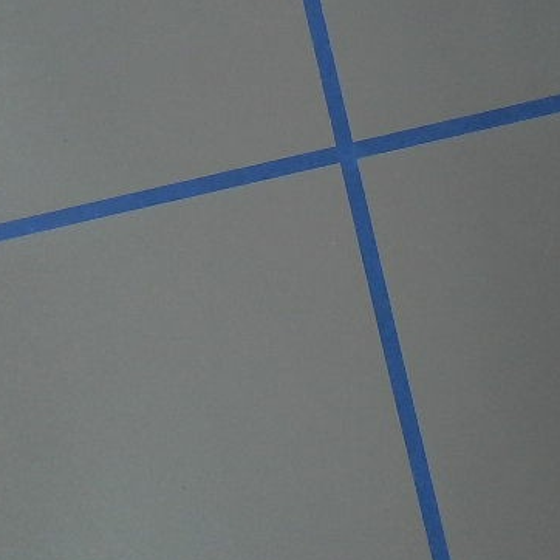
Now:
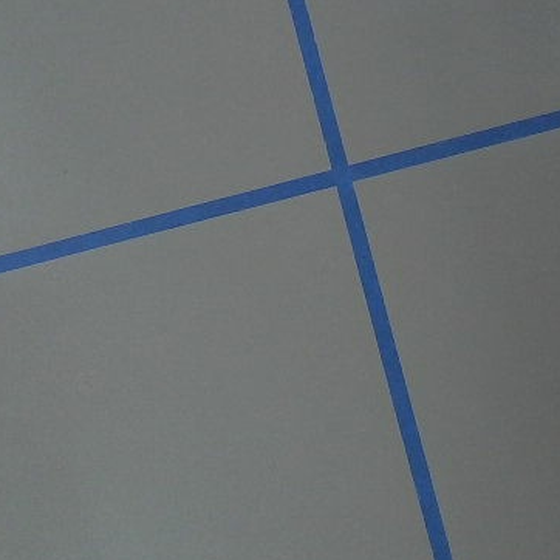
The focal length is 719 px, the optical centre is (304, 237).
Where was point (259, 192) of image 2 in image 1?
[261, 167]
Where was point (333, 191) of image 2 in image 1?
[336, 168]
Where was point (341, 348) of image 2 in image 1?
[339, 326]
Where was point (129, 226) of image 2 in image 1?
[129, 197]
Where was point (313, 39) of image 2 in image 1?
[321, 12]
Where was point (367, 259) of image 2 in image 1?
[369, 237]
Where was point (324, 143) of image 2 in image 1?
[328, 119]
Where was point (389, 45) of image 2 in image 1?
[397, 21]
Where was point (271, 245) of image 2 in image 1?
[272, 220]
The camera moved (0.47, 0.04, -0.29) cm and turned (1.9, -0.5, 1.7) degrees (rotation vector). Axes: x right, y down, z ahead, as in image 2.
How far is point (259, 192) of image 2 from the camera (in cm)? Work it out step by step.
Same point in image 1: (261, 167)
Lens distortion: small
With the camera's turn undone = (261, 167) rotated by (-1.9, 0.5, -1.7) degrees = (266, 192)
Parallax in x = 266 - 259 = 7 px, too small to triangulate
Depth by eye ≈ 42.3 cm
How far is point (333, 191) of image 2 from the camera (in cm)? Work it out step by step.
Same point in image 1: (336, 168)
Lens distortion: small
With the camera's turn undone = (336, 168) rotated by (-1.9, 0.5, -1.7) degrees = (340, 191)
Parallax in x = 340 - 333 = 7 px, too small to triangulate
Depth by eye ≈ 42.2 cm
